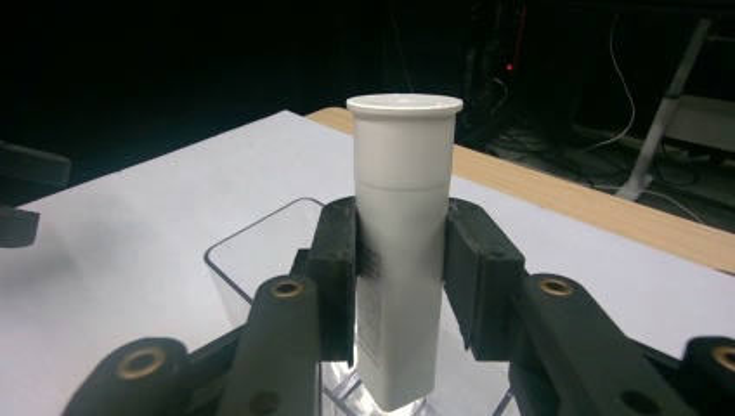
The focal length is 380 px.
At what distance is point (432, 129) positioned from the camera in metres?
0.084

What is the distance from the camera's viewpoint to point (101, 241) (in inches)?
13.50

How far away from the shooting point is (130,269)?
0.311 m

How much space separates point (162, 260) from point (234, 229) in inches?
2.56

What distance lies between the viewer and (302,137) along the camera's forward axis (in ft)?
1.650

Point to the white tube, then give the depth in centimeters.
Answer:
(403,241), 9.2 centimeters

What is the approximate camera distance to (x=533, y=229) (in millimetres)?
327

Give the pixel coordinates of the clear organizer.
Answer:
[227,260]

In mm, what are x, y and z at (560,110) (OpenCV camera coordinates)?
(808, -405, 1560)

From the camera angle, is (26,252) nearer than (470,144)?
Yes

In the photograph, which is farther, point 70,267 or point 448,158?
point 70,267

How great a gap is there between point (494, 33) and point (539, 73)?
27.3 centimetres

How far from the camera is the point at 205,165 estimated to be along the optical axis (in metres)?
0.453

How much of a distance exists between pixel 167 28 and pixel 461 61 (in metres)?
1.137

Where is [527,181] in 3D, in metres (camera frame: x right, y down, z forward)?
(0.182, -0.030, 0.426)

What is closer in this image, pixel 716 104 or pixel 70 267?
pixel 70 267

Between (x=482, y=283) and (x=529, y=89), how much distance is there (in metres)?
1.914

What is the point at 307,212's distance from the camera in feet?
0.651

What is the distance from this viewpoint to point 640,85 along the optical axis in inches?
56.16
